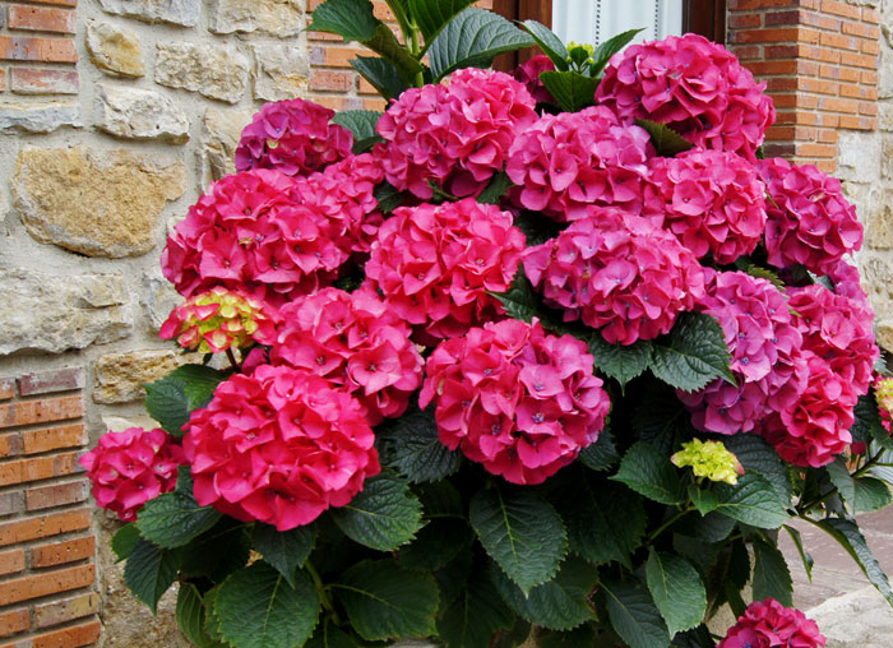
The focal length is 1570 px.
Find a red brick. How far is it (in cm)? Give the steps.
Pixel: (42, 82)
Edge pixels: (9, 79), (77, 83)
Apparent size = sqrt((77 - 9)^2 + (83 - 79)^2) = 68 px
True size ≈ 10.4 cm
Distance from the camera = focal length * true size / apparent size = 1570 * 10.4 / 68 = 240.1 cm
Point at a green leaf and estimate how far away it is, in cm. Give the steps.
Pixel: (519, 533)
Edge pixels: (484, 490), (554, 574)
Apparent size = sqrt((554 - 484)^2 + (574 - 490)^2) = 109 px
True size ≈ 10.4 cm
Distance from the camera = focal length * true size / apparent size = 1570 * 10.4 / 109 = 149.8 cm
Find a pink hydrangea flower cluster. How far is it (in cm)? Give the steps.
Pixel: (280, 447)
Edge pixels: (185, 452), (371, 444)
Apparent size = sqrt((371 - 185)^2 + (452 - 444)^2) = 186 px
True size ≈ 16.6 cm
Distance from the camera = focal length * true size / apparent size = 1570 * 16.6 / 186 = 140.1 cm
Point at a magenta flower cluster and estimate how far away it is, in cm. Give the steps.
Pixel: (516, 398)
Edge pixels: (425, 371), (602, 425)
Apparent size = sqrt((602 - 425)^2 + (425 - 371)^2) = 185 px
True size ≈ 17.3 cm
Distance from the camera = focal length * true size / apparent size = 1570 * 17.3 / 185 = 146.8 cm
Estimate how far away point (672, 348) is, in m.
1.54
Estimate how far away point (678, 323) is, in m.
1.56
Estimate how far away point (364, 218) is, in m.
1.76
